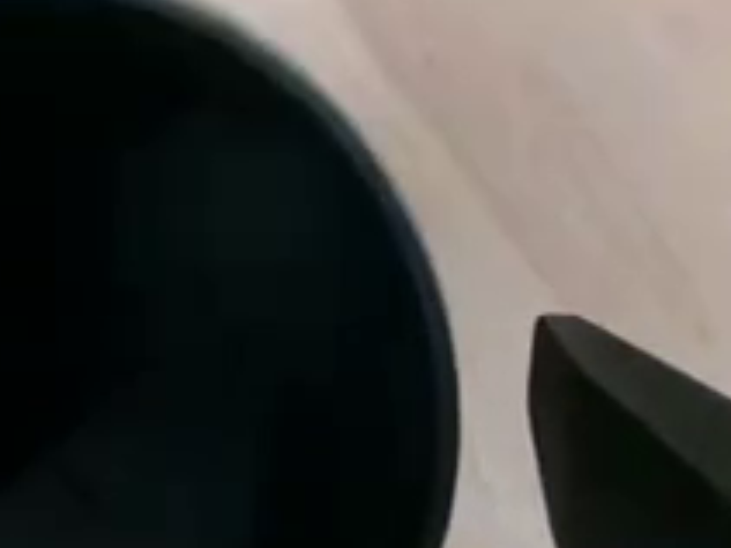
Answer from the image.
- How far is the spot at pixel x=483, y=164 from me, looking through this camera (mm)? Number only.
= 223
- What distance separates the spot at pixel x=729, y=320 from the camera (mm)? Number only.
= 226
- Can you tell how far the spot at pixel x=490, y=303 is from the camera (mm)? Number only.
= 226
